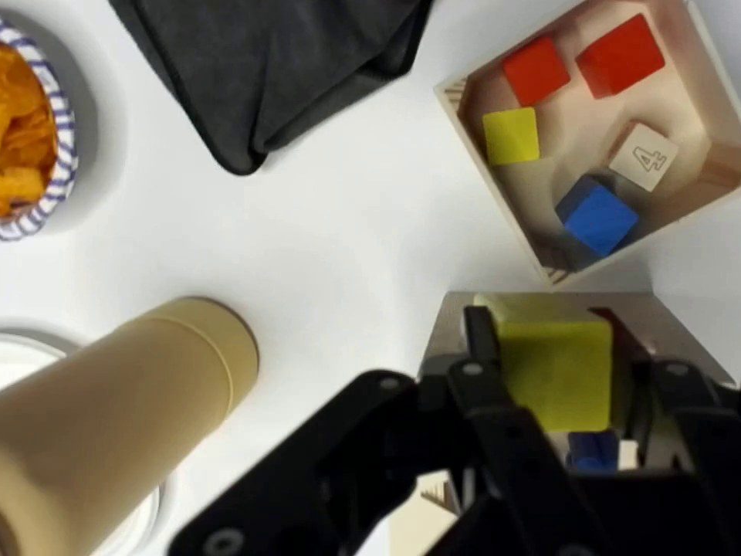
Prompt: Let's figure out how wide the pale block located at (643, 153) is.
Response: 33 mm.

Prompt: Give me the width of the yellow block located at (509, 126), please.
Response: 30 mm.

